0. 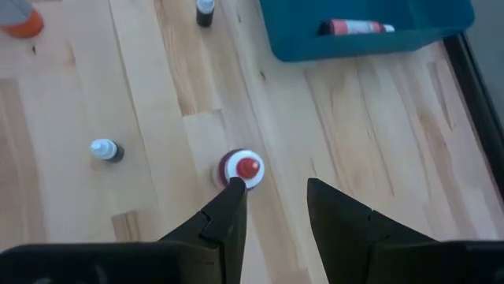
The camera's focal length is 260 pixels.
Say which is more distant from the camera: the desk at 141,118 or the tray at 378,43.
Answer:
the tray
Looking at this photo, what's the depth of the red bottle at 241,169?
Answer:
21.6 cm
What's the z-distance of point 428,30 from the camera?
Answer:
29.1 cm
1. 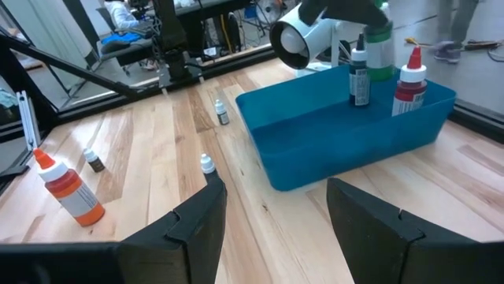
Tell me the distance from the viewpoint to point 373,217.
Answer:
7.2 cm
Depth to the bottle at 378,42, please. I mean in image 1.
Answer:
32.2 cm
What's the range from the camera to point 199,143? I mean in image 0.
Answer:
27.3 cm
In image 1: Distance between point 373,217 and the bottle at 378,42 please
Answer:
31.6 cm
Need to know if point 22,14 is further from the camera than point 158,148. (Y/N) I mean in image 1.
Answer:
Y
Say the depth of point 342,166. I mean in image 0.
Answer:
31.1 cm
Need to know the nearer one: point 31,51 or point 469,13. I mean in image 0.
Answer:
point 31,51
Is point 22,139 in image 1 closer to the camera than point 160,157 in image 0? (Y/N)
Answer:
N
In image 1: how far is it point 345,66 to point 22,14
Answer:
467.3 cm
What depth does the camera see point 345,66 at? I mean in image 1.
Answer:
44.6 cm
